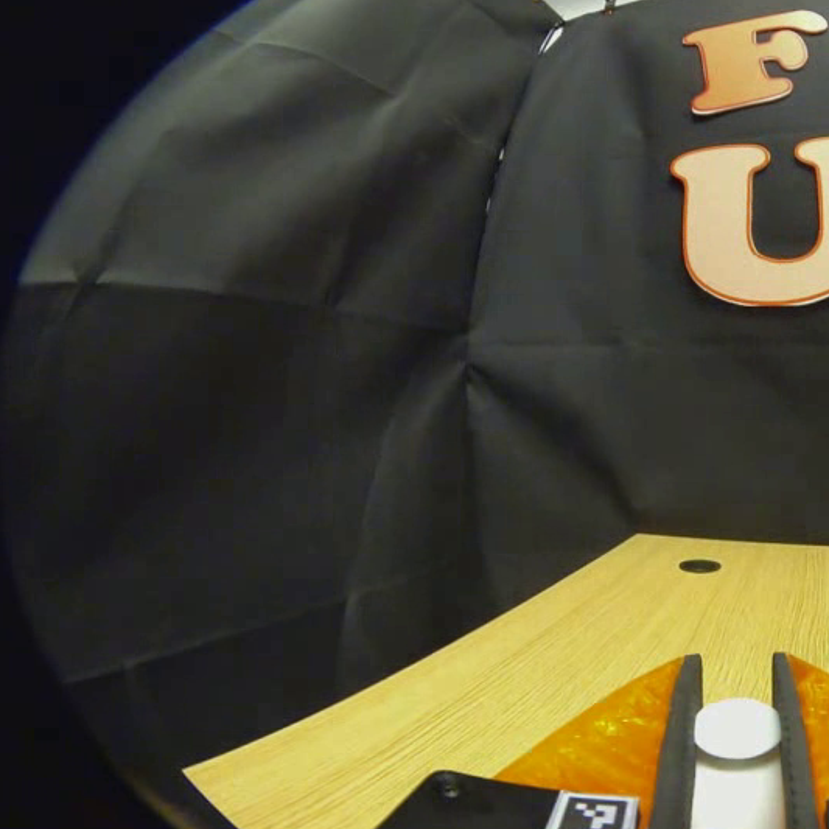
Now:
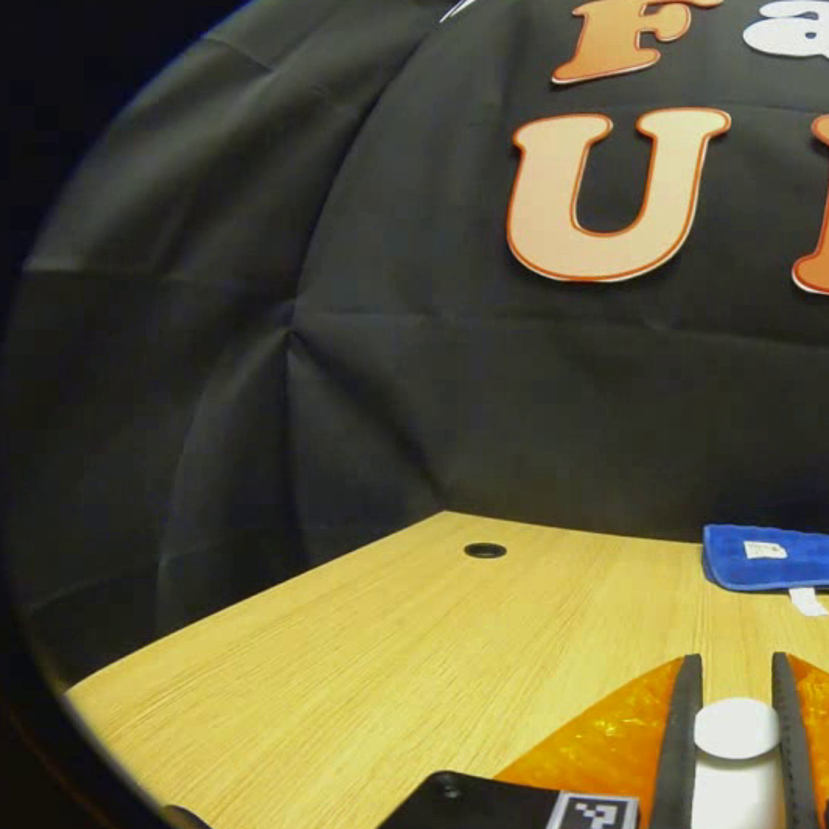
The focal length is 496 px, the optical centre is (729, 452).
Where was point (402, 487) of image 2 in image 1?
[594, 513]
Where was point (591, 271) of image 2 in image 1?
[780, 296]
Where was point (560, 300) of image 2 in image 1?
[747, 325]
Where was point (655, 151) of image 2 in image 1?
[819, 179]
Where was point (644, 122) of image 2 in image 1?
[801, 151]
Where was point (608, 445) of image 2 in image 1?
[811, 458]
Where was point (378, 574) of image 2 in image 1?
[606, 594]
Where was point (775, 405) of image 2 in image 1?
out of view
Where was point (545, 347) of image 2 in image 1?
[742, 369]
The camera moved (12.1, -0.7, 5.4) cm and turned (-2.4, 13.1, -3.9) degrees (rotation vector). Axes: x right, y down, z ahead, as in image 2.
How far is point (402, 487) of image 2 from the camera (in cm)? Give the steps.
Same point in image 1: (594, 513)
Lens distortion: too large to triangulate
Depth ≈ 66.7 cm
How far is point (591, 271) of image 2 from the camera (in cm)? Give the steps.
Same point in image 1: (780, 296)
Lens distortion: too large to triangulate
Depth ≈ 61.6 cm
